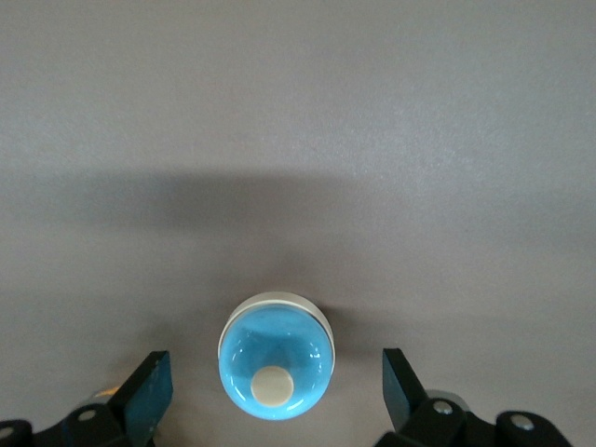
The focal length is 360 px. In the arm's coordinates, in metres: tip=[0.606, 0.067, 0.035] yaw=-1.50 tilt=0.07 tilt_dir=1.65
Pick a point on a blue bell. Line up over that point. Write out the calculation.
Blue bell: pixel (277, 357)
Where the gripper would land: (277, 350)
Offset right in the image: about 0.000 m
Offset up in the image: about -0.004 m
Image right, in the arm's axes = (cos(yaw), sin(yaw)) = (cos(-1.50), sin(-1.50)) = (0.071, -0.997)
Image up, in the arm's axes = (-sin(yaw), cos(yaw)) = (0.997, 0.071)
Move = offset right * image right + offset up * image up = 0.000 * (0.071, -0.997) + (-0.004) * (0.997, 0.071) = (-0.004, 0.000) m
Goal = tip + move = (0.606, 0.067) + (-0.004, 0.000) = (0.602, 0.067) m
Distance to move = sqrt((-0.004)^2 + 0.000^2) = 0.004 m
Lined up to begin with (within 0.02 m)? 0.004 < 0.02, so yes
